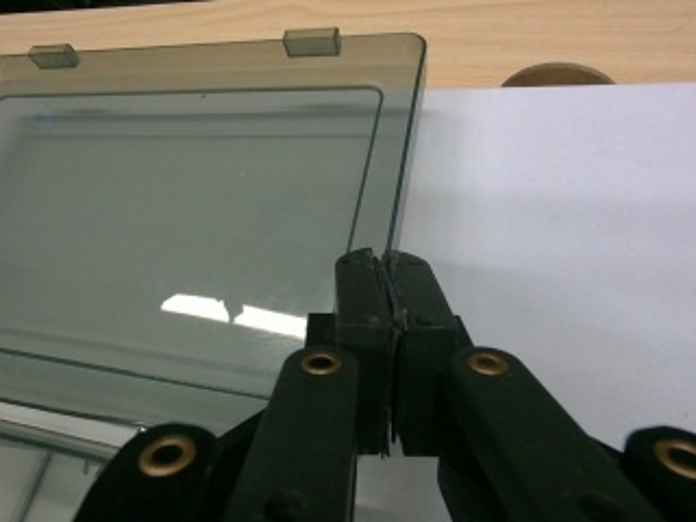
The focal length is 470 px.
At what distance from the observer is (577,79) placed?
0.659ft

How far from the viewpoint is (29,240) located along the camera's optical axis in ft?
0.596

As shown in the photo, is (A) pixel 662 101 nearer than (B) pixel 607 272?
No

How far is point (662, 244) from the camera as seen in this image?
5.39 inches

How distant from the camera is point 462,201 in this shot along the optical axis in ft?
0.514

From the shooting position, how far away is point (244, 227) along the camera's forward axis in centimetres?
16.5

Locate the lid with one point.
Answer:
[148,185]

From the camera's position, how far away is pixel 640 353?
0.125 m

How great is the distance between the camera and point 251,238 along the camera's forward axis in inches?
6.38

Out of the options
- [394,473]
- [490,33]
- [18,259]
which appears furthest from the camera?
[490,33]

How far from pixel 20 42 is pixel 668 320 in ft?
1.242

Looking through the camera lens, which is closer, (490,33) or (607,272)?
(607,272)

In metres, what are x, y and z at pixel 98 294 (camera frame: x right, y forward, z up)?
(-0.088, 0.164, -0.012)

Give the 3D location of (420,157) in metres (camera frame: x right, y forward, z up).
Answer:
(0.026, 0.168, 0.037)

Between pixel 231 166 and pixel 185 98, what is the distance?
0.047 meters

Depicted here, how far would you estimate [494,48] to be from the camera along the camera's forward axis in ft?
0.713

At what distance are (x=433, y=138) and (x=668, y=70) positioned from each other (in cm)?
10.8

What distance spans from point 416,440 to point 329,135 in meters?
0.128
